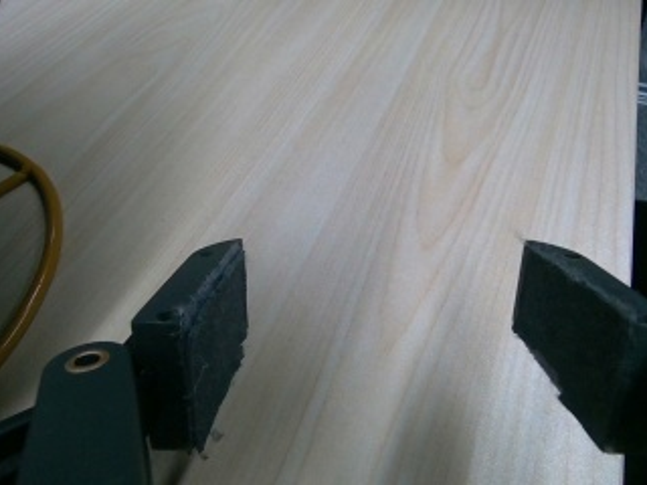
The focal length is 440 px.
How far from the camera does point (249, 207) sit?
17.6 centimetres

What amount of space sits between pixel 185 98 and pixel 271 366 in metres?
0.15

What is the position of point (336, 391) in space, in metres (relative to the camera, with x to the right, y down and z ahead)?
(0.004, 0.045, 0.132)

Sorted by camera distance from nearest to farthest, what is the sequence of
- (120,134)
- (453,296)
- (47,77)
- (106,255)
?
(453,296), (106,255), (120,134), (47,77)

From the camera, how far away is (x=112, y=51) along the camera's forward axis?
0.25m

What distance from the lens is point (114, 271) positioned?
0.536ft

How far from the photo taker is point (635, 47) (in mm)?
216

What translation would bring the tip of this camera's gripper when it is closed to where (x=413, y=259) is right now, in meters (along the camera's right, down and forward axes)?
(0.017, -0.001, 0.043)

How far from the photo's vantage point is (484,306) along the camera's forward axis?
144 mm

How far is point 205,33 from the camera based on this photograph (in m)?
0.25

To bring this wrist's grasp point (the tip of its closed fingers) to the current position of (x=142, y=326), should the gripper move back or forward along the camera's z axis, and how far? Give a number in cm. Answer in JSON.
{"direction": "back", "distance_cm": 4.3}

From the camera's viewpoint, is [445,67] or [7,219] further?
[445,67]

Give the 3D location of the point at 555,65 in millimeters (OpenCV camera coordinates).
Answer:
(115, -88, 212)

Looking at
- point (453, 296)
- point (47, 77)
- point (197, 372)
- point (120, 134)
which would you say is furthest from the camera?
point (47, 77)

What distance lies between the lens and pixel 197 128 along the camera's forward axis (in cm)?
20.5

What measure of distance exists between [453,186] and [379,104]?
0.194ft

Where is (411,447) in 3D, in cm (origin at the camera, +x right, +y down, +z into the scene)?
(2.5, 5.8, 12.2)

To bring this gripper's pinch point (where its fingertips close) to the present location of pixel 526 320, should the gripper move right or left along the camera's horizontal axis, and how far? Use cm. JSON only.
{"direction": "right", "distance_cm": 3.0}

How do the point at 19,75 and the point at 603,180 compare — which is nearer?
the point at 603,180

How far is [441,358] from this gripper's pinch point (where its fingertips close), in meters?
0.04

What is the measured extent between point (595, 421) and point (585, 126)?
0.16 metres

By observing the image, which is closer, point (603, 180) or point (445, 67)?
point (603, 180)

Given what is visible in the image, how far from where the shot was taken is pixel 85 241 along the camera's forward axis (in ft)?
0.56

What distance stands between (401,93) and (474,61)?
0.04 meters

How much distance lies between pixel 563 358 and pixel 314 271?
0.09 meters

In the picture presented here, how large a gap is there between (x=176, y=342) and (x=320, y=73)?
0.18 meters

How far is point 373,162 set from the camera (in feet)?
0.60
